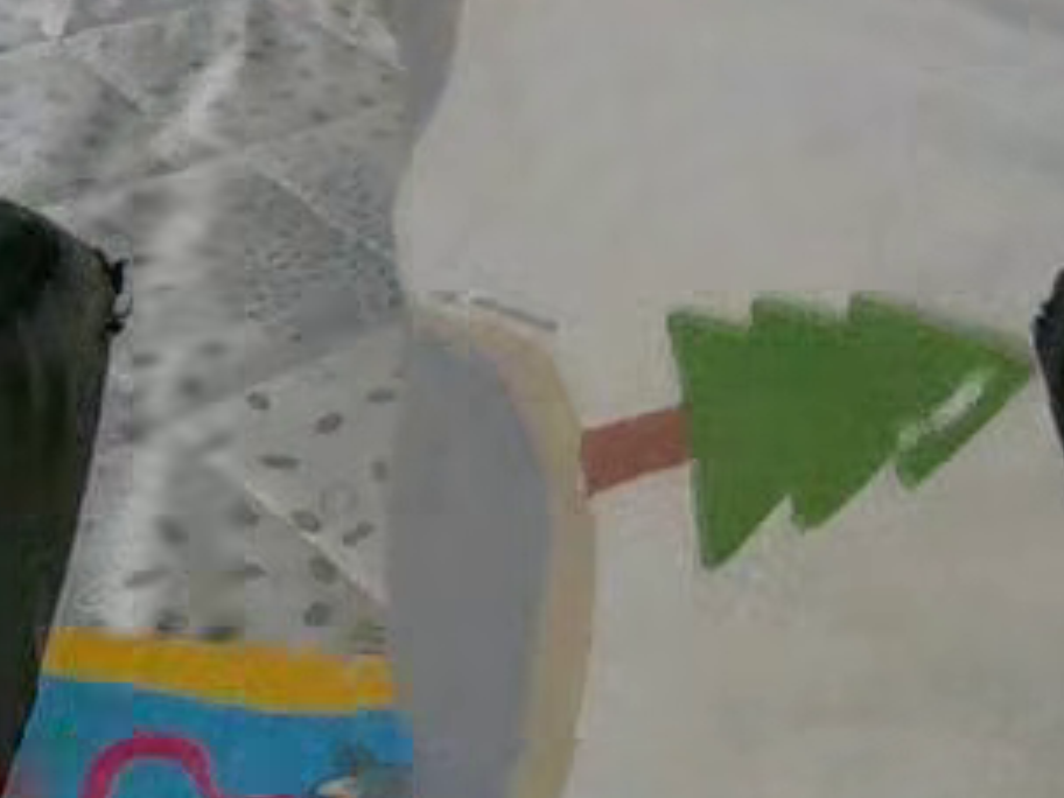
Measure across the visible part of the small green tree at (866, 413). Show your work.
Actual size ≈ 4.2 cm
Edges: (690, 439), (1019, 391)
Size in the image = √((1019 - 690)² + (439 - 391)²) = 332 px
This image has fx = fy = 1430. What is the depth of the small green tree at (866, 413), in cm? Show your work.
Distance = focal length × actual size / size in the image = 1430 × 4.2 / 332 = 18.1 cm
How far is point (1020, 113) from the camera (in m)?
0.204
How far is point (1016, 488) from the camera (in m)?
0.165
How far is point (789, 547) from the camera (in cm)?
17.3
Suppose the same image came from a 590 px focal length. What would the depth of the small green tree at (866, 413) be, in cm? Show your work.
Distance = focal length × actual size / size in the image = 590 × 4.2 / 332 = 7.5 cm
